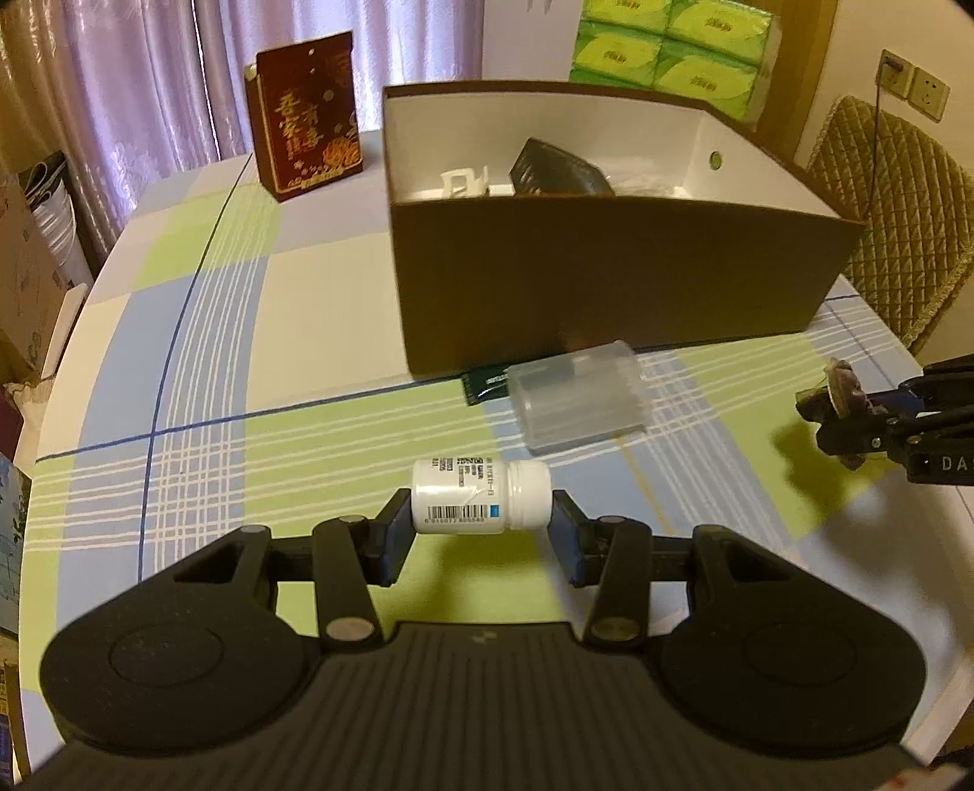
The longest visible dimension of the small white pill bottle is 46 mm.
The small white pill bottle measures 26 mm across.
